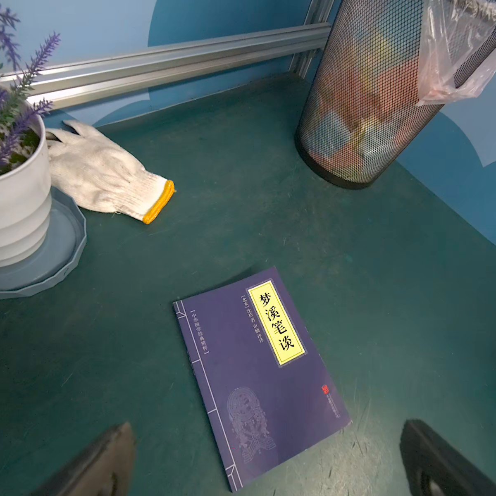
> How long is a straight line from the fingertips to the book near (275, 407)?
0.214 m
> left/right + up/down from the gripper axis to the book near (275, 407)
right 0.006 m, down 0.172 m
